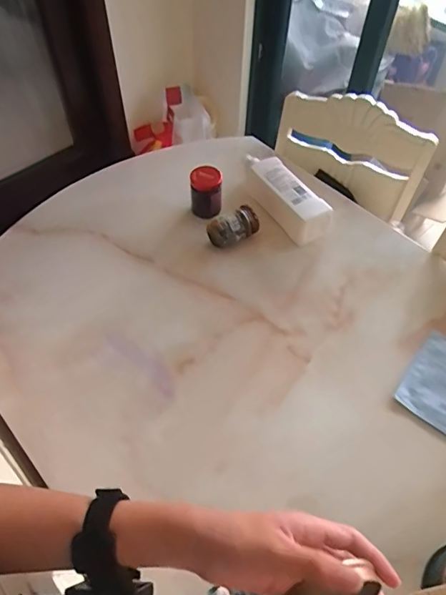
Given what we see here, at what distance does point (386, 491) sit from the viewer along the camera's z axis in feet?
2.12

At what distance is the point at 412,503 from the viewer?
0.64 meters

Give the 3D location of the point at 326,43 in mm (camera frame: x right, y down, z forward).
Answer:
(474, -1166, 2021)

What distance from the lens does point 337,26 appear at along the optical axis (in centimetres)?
213.2

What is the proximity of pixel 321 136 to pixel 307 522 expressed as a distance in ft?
3.21

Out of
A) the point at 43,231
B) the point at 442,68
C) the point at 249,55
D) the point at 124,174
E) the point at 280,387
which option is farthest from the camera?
the point at 442,68

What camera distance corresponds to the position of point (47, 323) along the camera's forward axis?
31.67 inches

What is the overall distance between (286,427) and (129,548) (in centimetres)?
38.9

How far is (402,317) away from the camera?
0.83m

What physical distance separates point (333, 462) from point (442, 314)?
376 mm

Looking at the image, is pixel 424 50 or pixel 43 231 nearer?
pixel 43 231

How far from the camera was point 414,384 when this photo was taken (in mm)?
738

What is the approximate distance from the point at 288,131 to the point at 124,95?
1.48m

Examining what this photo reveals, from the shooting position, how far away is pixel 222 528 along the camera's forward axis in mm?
337

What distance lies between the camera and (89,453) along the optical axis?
0.68 metres

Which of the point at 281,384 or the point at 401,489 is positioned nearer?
the point at 401,489

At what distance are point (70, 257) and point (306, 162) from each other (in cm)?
65.0

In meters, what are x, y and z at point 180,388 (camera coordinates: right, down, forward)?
(-0.071, 0.153, 0.740)

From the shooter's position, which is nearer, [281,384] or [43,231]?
[281,384]

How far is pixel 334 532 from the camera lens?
35.0 centimetres

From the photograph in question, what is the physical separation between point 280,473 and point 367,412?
0.18 meters

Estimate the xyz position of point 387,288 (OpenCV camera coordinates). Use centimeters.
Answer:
(32.5, -1.8, 87.0)

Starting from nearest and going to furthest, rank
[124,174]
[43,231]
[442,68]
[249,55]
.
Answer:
[43,231], [124,174], [249,55], [442,68]
